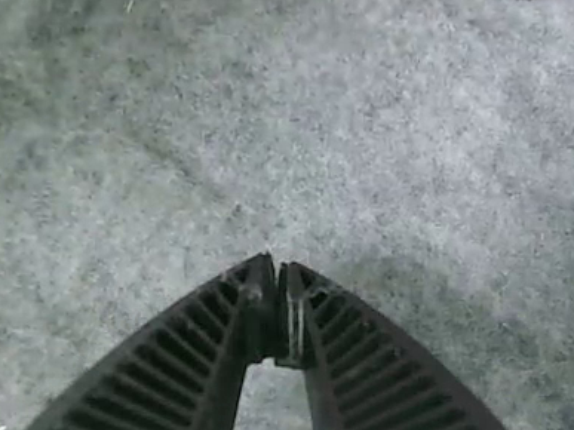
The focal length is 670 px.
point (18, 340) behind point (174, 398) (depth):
55 mm
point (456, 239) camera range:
165 mm
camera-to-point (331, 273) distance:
161 mm
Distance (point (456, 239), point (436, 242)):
5 mm
